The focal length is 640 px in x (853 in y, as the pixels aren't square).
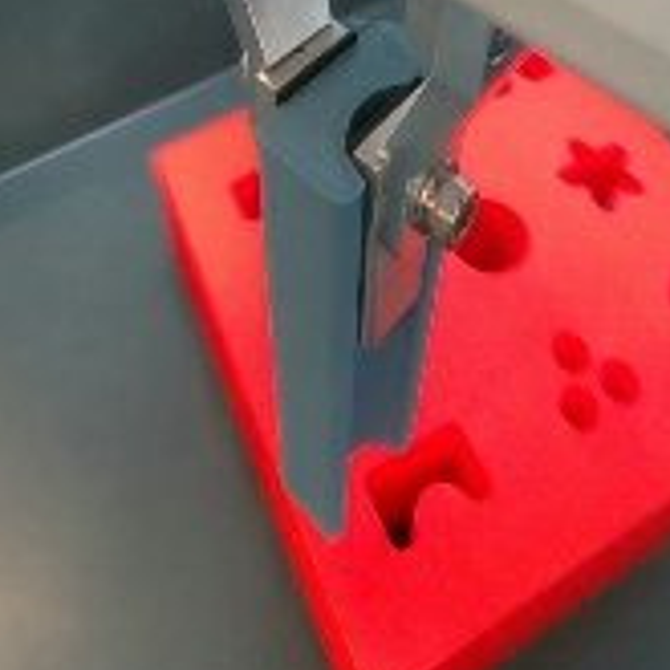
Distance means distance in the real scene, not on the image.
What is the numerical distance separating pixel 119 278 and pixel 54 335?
0.136 feet

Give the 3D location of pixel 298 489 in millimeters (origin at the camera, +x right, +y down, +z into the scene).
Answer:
(-11, 34, 184)

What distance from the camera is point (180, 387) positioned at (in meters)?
0.309

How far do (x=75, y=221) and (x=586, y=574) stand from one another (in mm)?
302

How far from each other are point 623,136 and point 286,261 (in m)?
0.249

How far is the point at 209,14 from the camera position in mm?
414

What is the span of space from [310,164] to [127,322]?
0.235 meters

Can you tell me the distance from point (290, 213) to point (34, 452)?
0.723 ft

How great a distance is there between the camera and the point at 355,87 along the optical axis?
0.417 ft

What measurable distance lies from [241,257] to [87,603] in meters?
0.129

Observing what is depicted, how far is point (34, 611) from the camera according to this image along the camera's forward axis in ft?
0.830

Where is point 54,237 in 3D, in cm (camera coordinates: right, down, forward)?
(-16.1, -4.2, 36.0)

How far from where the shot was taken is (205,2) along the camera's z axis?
16.16 inches

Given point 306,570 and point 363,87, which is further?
point 306,570

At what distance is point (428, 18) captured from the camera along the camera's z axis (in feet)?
0.382

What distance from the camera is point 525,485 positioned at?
0.748ft

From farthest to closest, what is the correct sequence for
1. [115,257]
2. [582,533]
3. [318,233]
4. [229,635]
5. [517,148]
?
[115,257] → [517,148] → [229,635] → [582,533] → [318,233]

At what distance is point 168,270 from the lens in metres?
0.347

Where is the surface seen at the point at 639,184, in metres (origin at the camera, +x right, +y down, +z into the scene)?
(0.142, -0.052, 0.305)

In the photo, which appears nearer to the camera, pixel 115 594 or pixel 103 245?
pixel 115 594

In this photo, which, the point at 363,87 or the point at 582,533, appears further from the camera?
the point at 582,533

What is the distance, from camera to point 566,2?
71 millimetres

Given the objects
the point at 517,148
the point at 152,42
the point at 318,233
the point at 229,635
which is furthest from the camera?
the point at 152,42
